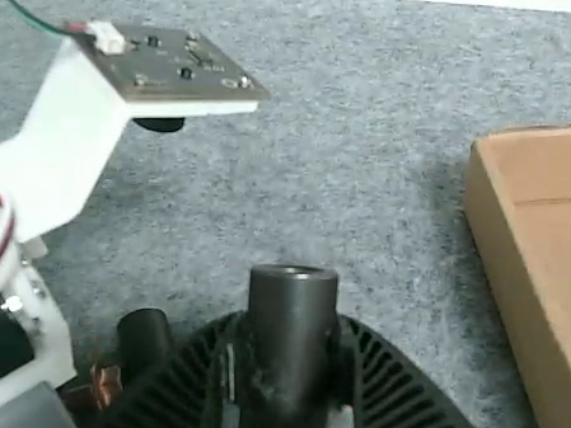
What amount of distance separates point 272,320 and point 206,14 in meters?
0.322

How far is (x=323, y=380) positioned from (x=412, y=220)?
14.9 centimetres

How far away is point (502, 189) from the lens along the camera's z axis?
0.687 feet

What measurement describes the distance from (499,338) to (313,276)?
0.126 metres

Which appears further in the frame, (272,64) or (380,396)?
(272,64)

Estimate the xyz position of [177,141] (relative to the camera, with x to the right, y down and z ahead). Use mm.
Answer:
(-55, -37, 300)

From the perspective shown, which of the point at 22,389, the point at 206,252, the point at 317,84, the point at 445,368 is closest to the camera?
the point at 22,389

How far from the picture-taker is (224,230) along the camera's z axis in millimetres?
255

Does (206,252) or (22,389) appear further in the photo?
(206,252)

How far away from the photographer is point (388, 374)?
0.351 feet

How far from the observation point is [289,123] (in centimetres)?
30.7

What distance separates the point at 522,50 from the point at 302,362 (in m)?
0.304

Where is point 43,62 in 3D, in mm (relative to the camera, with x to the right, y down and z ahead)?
(-145, -91, 357)

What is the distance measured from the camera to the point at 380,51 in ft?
1.158

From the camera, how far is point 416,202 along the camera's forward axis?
26.3cm

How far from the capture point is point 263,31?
375mm

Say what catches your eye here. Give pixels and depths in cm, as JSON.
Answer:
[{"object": "upright sleeve", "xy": [288, 363], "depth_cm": 11.4}, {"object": "cardboard box", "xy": [510, 258], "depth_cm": 19.8}]

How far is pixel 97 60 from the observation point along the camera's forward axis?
14.3 centimetres
